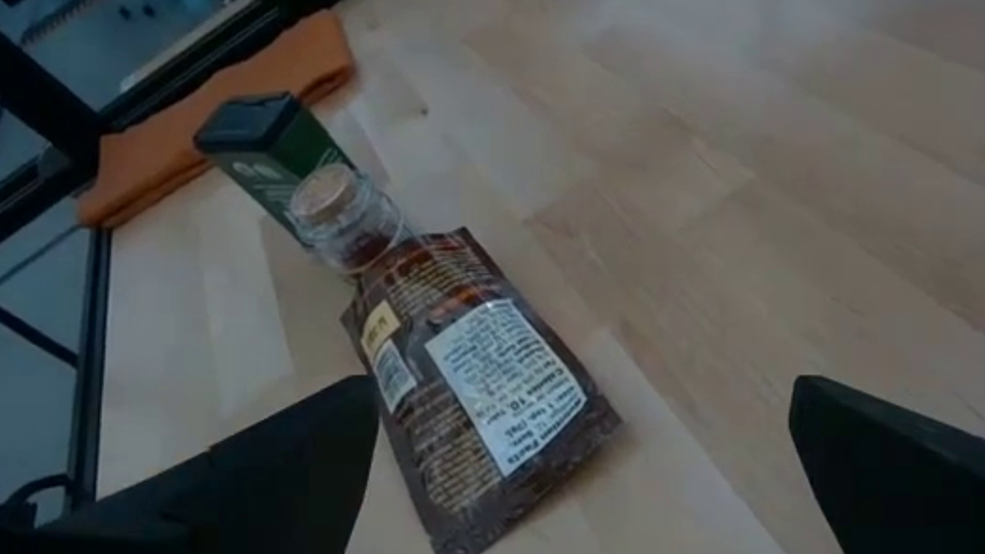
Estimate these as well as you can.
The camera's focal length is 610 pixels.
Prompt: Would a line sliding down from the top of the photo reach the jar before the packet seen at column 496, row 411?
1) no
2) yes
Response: 2

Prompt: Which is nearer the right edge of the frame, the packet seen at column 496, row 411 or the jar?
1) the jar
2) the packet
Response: 2

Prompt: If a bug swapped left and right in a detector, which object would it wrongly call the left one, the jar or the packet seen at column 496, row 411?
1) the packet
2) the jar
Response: 1

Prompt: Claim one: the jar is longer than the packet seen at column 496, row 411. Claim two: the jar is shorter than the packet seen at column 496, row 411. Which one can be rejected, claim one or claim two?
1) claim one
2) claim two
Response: 1

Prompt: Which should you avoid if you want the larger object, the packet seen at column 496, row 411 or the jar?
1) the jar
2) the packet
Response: 1

